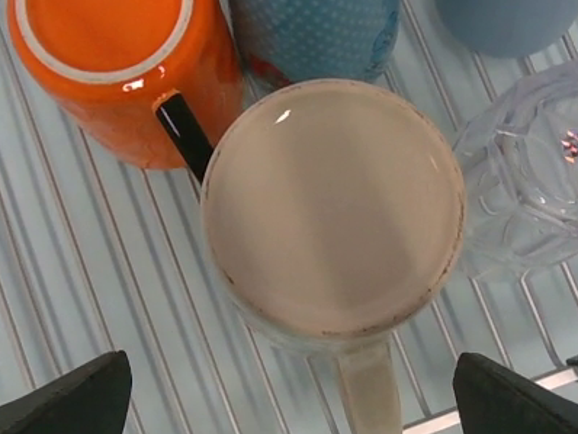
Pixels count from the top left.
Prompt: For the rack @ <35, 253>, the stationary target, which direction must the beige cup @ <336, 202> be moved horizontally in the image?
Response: left

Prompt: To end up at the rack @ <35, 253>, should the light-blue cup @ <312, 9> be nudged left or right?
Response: left

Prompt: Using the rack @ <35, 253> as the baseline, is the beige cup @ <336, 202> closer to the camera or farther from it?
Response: closer

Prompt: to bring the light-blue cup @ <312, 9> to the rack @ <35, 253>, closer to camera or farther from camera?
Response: farther

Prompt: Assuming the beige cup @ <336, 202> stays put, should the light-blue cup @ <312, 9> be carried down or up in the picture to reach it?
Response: down

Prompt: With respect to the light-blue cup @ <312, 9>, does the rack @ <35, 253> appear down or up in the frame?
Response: down

